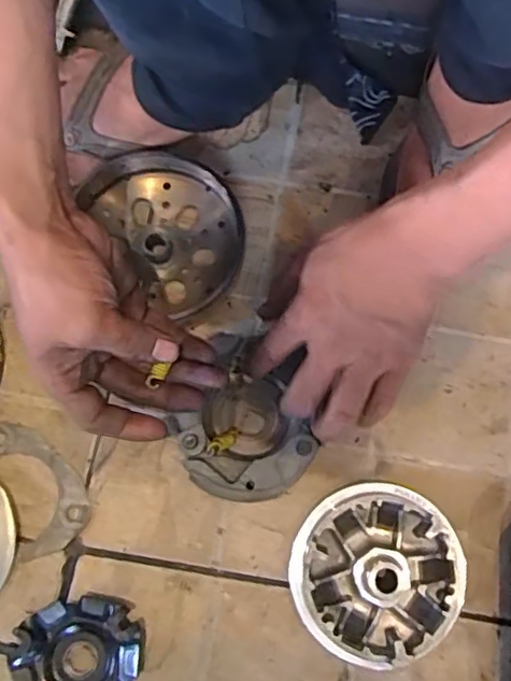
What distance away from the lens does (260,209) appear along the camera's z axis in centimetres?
52.7

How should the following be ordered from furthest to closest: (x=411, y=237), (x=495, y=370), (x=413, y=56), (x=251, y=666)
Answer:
(x=413, y=56)
(x=495, y=370)
(x=251, y=666)
(x=411, y=237)

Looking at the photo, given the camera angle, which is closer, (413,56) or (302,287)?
(302,287)

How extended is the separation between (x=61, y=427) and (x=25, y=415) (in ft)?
0.096

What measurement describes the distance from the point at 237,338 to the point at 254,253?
8.6cm

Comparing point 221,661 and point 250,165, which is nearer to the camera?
point 221,661

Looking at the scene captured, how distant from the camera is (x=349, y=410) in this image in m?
0.404

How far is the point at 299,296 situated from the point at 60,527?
0.797ft

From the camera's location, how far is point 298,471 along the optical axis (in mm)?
447

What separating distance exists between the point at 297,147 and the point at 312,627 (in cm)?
36.8

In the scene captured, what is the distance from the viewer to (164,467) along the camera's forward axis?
481 mm

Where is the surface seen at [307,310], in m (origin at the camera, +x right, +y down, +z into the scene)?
(0.032, -0.019, 0.397)

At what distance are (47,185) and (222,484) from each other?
223 millimetres

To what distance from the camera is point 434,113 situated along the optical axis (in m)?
0.469

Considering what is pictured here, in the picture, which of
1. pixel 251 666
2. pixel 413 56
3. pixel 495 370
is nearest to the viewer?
pixel 251 666

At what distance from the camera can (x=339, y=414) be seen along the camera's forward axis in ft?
1.328

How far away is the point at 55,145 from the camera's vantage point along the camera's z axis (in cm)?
36.7

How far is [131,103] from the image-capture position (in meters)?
0.482

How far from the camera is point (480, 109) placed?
0.460m

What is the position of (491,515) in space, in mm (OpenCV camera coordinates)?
(173, 129, 471)

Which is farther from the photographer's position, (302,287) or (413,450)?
(413,450)

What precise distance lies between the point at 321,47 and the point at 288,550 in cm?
38.7

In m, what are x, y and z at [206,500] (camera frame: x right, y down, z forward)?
(-0.036, 0.117, 0.476)
